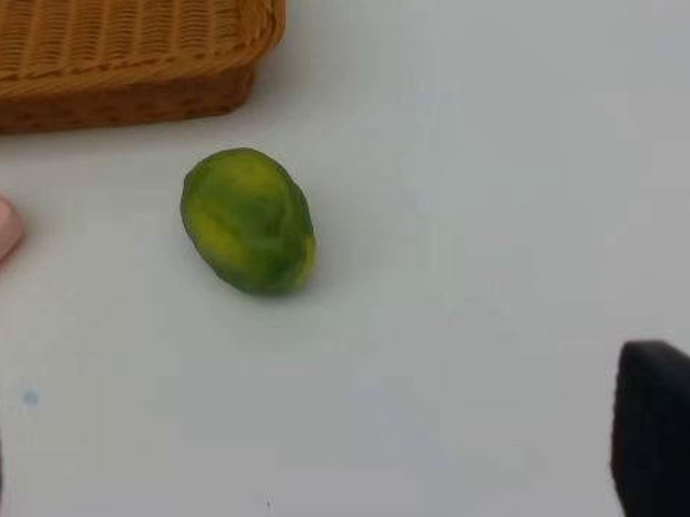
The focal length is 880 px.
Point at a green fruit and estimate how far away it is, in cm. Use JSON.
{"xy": [247, 221], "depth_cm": 42.3}
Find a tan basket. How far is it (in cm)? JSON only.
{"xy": [56, 105], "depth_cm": 52.1}
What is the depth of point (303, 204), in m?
0.45
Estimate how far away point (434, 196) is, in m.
0.48
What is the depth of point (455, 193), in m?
0.48
